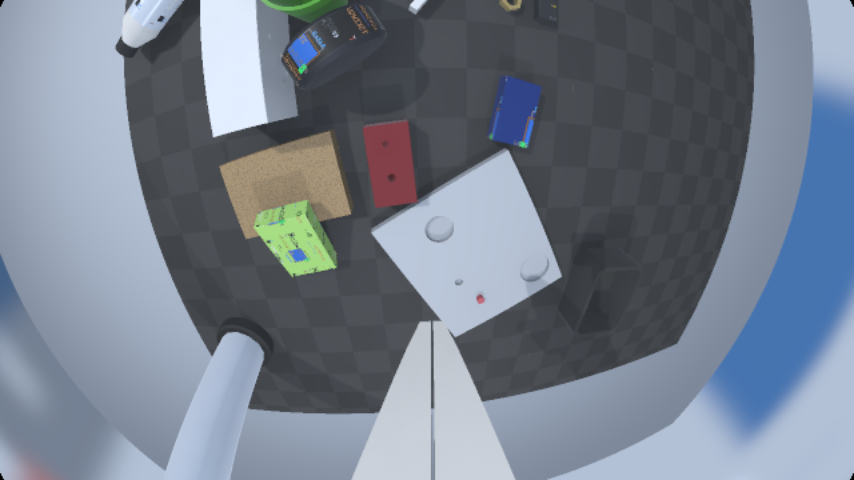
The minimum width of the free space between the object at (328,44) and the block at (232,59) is 6 millimetres.
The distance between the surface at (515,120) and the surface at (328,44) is 184 millimetres.
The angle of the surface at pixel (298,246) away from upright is 66°.
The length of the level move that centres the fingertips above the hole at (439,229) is 58 millimetres.
